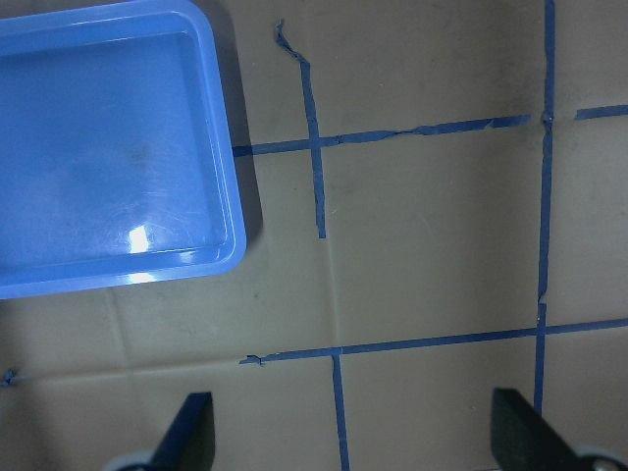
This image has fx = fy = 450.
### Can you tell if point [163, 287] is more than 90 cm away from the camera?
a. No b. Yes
a

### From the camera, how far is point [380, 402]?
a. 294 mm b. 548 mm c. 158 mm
b

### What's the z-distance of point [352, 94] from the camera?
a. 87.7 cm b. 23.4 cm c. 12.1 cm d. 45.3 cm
d

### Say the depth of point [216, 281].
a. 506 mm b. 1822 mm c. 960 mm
a

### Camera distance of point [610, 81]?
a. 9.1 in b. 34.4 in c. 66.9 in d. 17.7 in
d

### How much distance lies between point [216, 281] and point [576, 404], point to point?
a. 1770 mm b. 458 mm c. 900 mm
b

